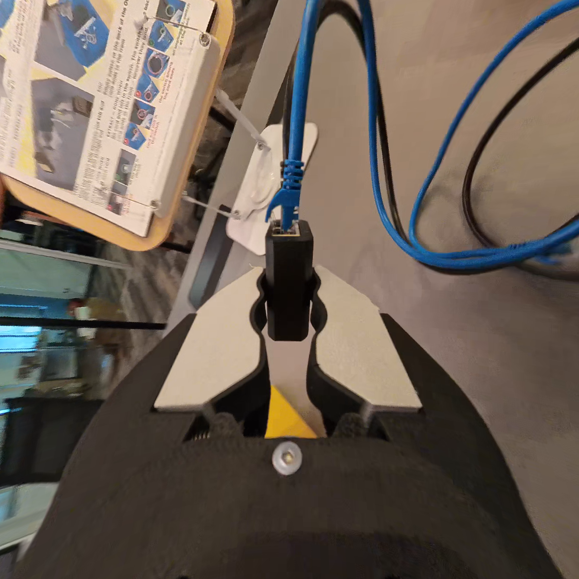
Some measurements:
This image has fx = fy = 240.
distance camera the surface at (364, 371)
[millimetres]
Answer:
about 71 millimetres
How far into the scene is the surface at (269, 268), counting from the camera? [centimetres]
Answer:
about 10.7 centimetres
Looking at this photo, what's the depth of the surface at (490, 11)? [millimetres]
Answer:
about 236 millimetres
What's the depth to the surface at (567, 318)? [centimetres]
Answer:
about 17.3 centimetres
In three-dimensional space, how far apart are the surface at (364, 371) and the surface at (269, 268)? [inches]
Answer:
about 2.3 inches
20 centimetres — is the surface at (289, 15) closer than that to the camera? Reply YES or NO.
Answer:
NO
